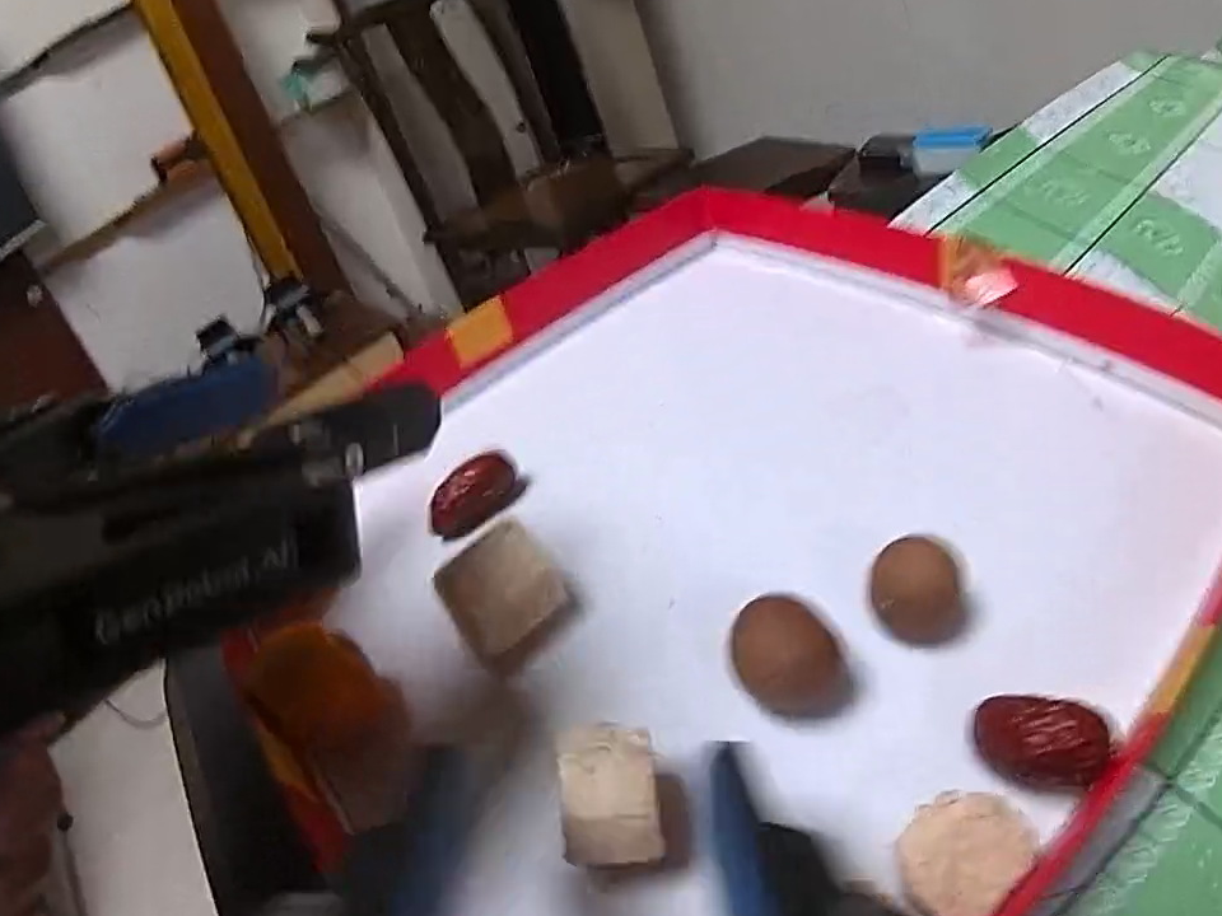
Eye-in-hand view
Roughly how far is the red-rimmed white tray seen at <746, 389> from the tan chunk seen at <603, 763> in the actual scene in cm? They're about 14.9cm apart.
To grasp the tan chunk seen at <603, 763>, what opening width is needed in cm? That'd be about 1.6cm.
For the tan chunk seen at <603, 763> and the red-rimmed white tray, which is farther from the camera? My answer is the red-rimmed white tray.
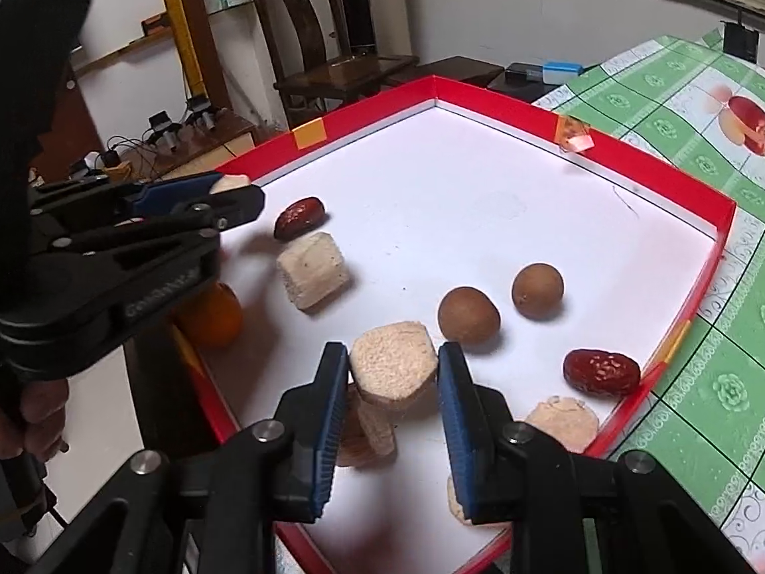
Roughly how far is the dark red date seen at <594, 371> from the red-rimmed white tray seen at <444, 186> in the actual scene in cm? They're about 14.9cm apart.
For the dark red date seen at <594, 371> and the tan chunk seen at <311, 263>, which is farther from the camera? My answer is the tan chunk.
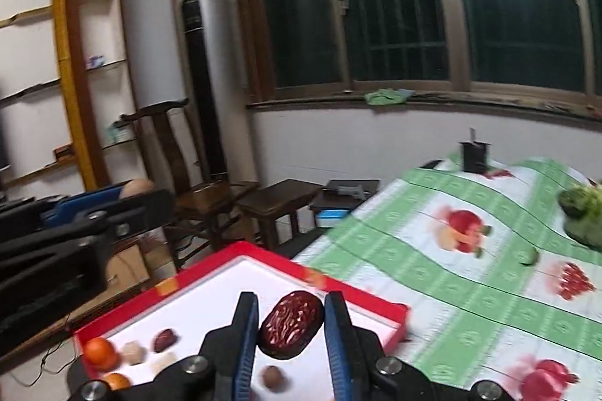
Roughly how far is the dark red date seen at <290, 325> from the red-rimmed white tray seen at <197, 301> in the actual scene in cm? They're about 30.4cm apart.
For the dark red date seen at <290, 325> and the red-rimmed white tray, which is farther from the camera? My answer is the red-rimmed white tray.
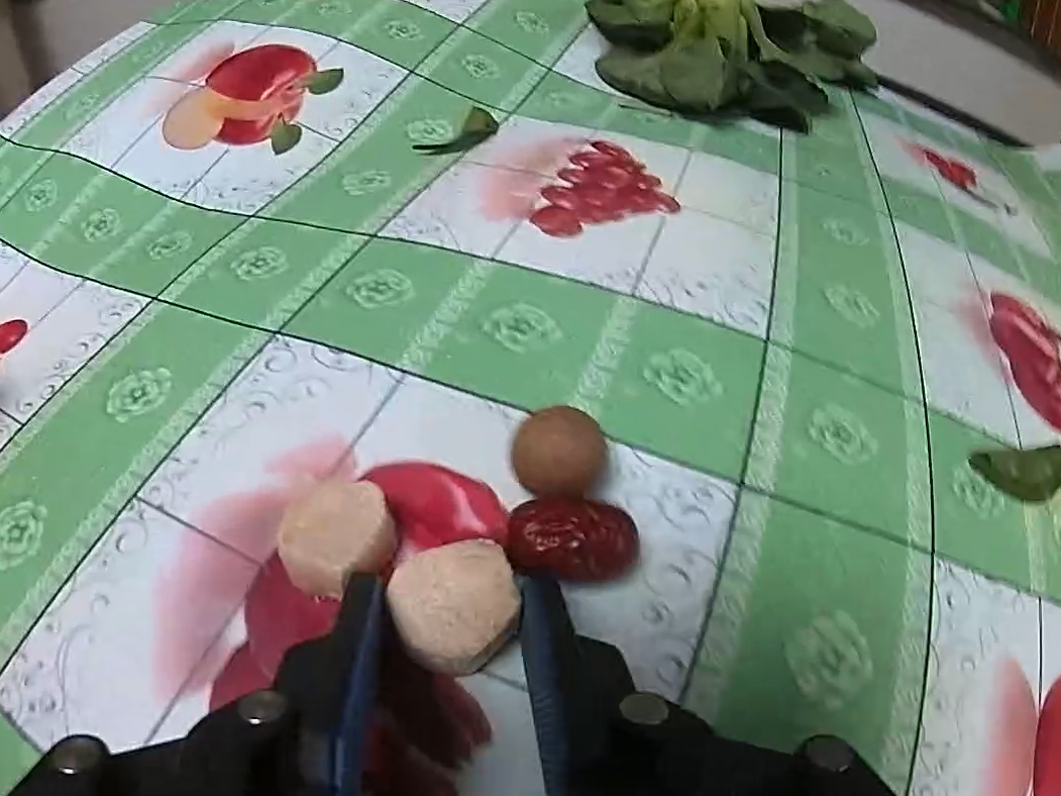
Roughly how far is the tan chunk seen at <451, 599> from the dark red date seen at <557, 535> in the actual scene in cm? They're about 2.7cm apart.
